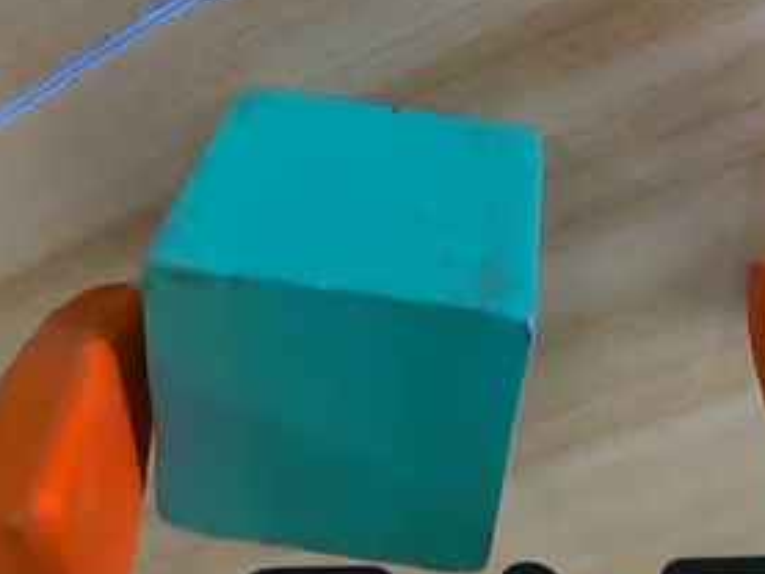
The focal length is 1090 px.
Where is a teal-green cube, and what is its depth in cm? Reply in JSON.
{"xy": [346, 252], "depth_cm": 11.3}
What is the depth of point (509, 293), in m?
0.11
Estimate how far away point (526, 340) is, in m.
0.11
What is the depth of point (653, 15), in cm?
13.0
